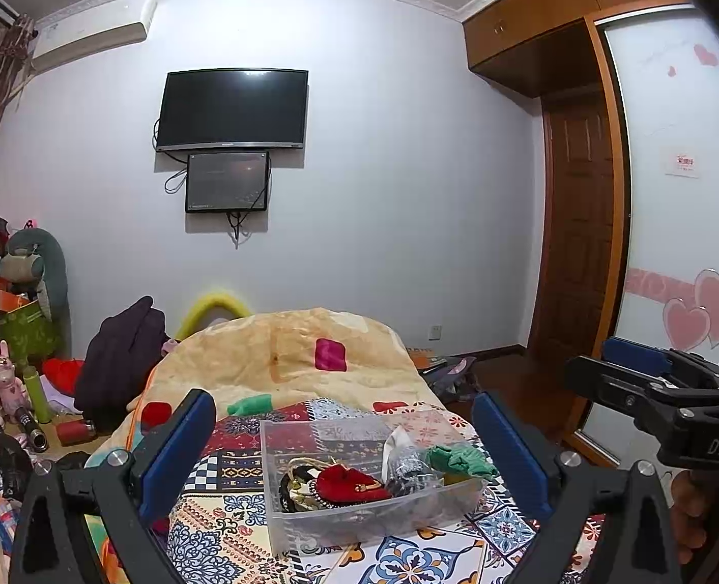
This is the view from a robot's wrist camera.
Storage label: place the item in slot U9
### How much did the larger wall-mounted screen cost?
The photo can't tell me its price.

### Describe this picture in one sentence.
Gripper jaws frame a bedroom scene with a clear plastic box of small items on a patterned cloth, a blanket-covered bed behind it, and two screens mounted on the wall.

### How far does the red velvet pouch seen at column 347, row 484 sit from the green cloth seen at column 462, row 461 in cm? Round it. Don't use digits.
twelve centimetres

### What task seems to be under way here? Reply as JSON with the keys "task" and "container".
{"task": "sorting or packing small items", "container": "clear plastic box"}

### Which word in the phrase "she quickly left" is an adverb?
Quickly

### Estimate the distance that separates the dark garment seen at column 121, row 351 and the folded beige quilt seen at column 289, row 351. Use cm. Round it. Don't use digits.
forty-seven centimetres

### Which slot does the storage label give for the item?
Slot U9

